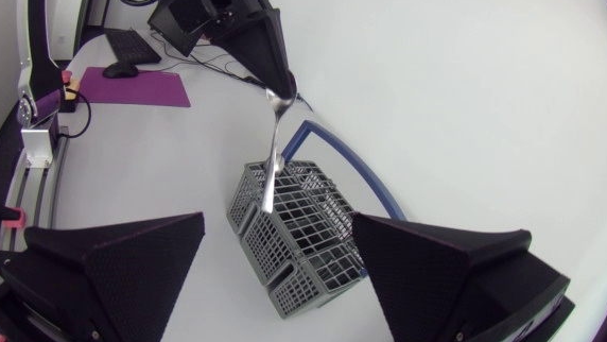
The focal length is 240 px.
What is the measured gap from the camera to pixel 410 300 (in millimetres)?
68

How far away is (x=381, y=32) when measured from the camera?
0.771 metres

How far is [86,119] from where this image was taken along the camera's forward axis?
0.367 meters

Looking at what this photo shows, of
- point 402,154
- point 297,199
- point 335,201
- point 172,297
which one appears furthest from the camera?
point 402,154

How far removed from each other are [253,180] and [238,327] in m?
0.210

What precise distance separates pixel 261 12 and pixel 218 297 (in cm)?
33.5

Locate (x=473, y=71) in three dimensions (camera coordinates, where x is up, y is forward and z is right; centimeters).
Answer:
(28.7, 55.4, 52.9)

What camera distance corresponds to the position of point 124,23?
2566mm

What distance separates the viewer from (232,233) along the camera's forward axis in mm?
385

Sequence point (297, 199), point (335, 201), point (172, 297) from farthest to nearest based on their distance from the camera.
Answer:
point (335, 201), point (297, 199), point (172, 297)

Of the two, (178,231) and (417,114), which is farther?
(417,114)

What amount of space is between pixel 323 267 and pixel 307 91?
3.100ft

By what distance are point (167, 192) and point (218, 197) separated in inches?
3.80

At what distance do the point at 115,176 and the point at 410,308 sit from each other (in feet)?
1.475

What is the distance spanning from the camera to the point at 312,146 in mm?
779

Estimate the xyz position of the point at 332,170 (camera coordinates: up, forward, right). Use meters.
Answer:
(0.001, 0.720, 0.088)

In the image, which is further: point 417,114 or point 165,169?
point 417,114

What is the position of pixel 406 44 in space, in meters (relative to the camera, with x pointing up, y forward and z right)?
(0.435, 0.707, 0.374)

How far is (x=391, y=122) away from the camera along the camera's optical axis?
79.3cm

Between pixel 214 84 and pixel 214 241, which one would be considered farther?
pixel 214 84

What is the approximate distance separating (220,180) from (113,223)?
23.3 centimetres

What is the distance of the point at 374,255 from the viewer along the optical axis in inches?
3.76

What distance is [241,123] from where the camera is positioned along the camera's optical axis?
0.672 m
